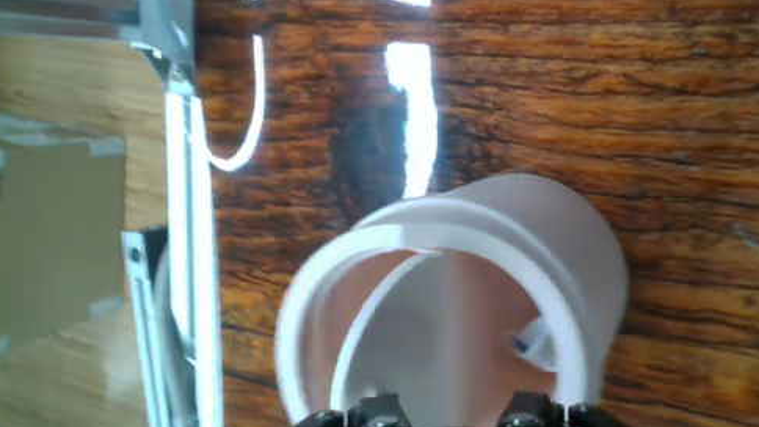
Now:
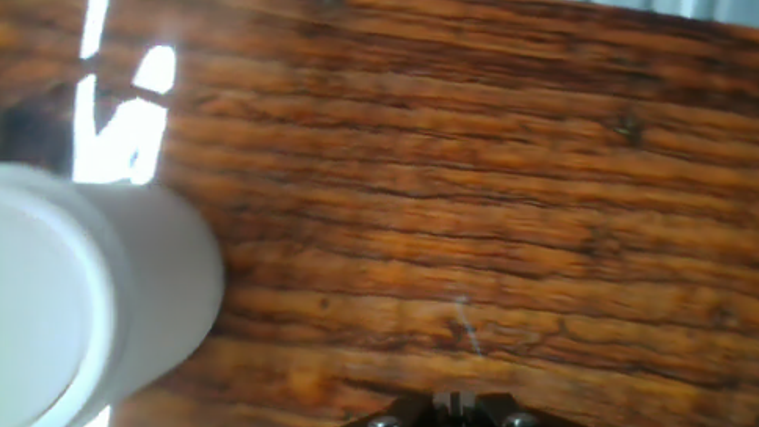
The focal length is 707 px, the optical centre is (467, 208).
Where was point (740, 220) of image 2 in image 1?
out of view
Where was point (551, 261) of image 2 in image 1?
out of view
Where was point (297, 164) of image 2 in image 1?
[703, 142]
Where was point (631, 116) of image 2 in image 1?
out of view
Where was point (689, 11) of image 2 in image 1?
out of view
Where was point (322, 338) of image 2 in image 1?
[748, 341]
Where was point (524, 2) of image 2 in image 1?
out of view
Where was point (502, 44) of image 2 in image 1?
out of view
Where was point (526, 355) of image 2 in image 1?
out of view
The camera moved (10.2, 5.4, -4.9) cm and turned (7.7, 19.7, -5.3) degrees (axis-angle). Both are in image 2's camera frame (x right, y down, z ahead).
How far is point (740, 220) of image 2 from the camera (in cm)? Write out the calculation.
Same point in image 1: out of view, so can't triangulate
Depth by eye ≈ 45.7 cm
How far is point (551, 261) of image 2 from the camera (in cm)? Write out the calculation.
Same point in image 1: out of view, so can't triangulate
Depth by eye ≈ 46.1 cm
